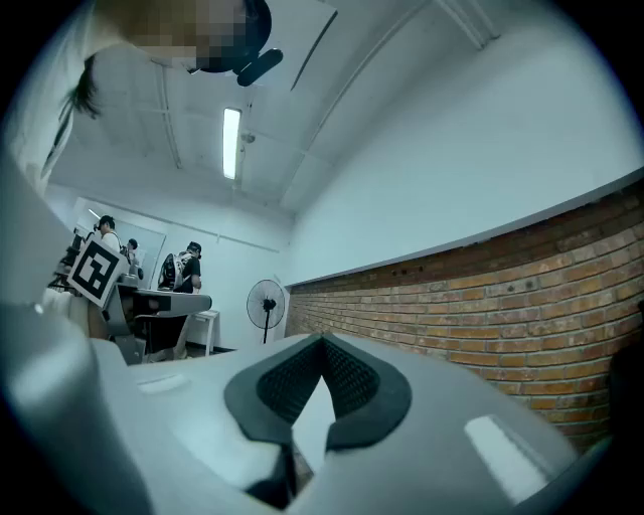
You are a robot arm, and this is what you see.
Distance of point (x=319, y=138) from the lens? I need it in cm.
185.2 centimeters
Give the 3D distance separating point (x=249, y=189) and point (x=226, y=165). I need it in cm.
109.8 centimeters
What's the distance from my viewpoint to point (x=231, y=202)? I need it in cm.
313.4 centimeters
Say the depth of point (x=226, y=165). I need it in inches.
83.6 inches
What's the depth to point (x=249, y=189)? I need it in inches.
126.7 inches
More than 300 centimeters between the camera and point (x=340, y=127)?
no
